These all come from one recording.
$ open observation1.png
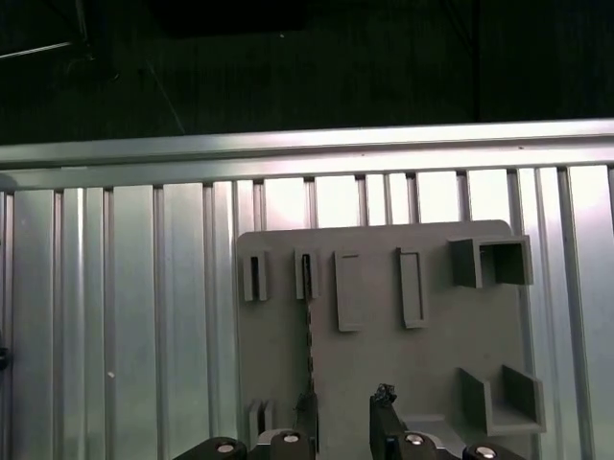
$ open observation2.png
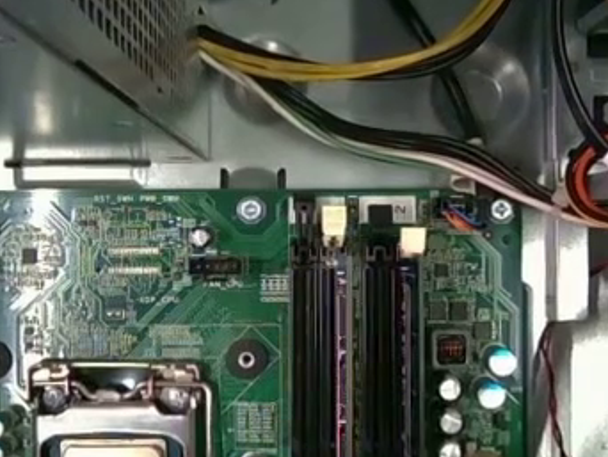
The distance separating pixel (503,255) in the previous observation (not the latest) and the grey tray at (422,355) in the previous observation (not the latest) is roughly 0.093 m.
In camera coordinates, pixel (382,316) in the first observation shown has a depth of 0.281 m.
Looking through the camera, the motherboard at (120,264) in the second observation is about 0.205 m away.
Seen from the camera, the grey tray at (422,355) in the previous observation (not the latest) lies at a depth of 0.281 m.
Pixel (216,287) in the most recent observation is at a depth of 0.204 m.
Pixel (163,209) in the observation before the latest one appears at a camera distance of 0.290 m.
